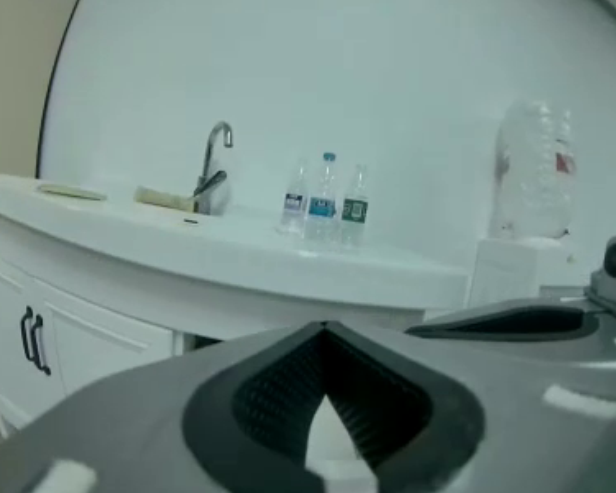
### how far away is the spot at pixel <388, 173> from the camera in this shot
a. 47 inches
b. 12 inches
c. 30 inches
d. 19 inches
c. 30 inches

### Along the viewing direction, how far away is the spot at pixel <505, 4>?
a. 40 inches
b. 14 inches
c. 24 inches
c. 24 inches

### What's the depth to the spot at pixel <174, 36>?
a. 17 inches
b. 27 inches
b. 27 inches

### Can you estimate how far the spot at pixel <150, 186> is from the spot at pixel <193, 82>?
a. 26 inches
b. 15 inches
b. 15 inches

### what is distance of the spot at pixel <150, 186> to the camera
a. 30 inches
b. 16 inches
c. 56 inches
a. 30 inches

